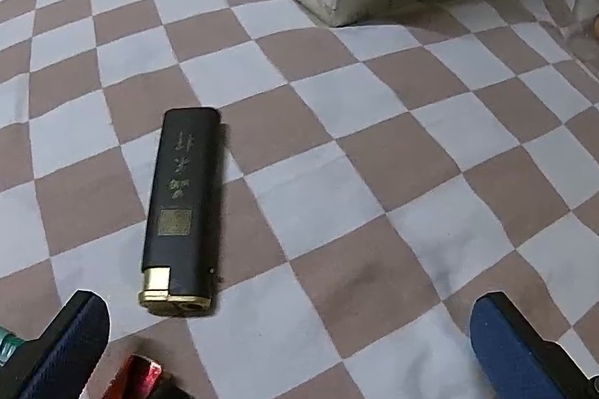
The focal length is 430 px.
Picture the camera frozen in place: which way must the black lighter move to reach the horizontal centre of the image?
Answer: right
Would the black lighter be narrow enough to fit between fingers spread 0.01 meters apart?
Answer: no
